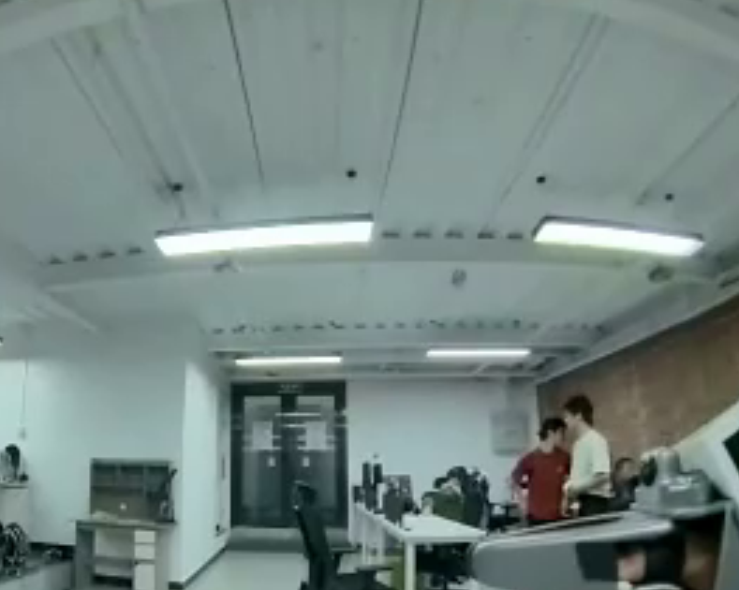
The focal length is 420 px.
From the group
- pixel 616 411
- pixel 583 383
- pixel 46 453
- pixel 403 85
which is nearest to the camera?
pixel 403 85

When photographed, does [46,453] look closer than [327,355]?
Yes

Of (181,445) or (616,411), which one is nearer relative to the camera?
(181,445)

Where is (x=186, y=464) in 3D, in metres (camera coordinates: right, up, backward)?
(-1.709, -1.591, -3.514)

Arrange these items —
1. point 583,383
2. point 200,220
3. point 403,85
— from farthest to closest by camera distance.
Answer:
point 583,383 > point 200,220 > point 403,85

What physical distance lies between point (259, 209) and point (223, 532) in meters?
4.31

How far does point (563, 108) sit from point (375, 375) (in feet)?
13.16

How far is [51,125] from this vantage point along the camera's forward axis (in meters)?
1.72

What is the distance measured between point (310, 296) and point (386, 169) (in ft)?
6.01

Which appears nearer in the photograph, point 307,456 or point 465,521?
point 465,521

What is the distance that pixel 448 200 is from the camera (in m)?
2.86

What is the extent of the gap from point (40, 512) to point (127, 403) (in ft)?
4.84

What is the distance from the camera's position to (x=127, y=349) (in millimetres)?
3779

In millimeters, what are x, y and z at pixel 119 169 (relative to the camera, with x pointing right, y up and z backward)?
(-1332, 774, -2131)

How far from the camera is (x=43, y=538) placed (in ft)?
9.04

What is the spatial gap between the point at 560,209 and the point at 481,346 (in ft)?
7.50

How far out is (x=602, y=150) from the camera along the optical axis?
2445mm

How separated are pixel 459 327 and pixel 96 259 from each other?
12.827 feet

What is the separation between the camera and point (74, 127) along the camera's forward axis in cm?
178.1

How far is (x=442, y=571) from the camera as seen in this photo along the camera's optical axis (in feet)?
10.19

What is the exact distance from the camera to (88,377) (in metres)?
3.58

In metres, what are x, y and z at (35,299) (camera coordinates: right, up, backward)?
(-2.709, 0.116, -2.829)

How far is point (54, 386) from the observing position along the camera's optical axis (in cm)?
346.8
